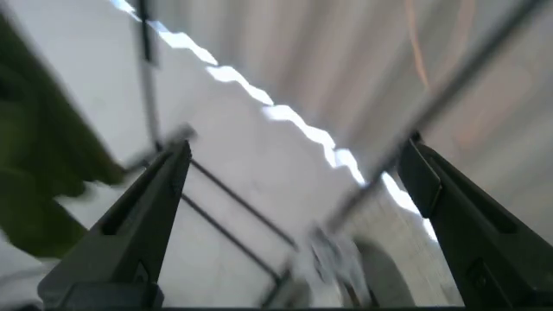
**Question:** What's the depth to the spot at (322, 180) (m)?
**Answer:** 1.325 m

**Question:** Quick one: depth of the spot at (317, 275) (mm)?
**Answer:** 579 mm

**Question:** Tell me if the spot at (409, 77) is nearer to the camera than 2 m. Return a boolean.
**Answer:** True

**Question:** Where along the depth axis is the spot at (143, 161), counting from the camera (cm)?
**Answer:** 113.2 cm

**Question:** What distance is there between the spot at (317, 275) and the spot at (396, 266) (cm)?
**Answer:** 36.6 cm

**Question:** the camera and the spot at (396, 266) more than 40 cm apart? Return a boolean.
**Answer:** True

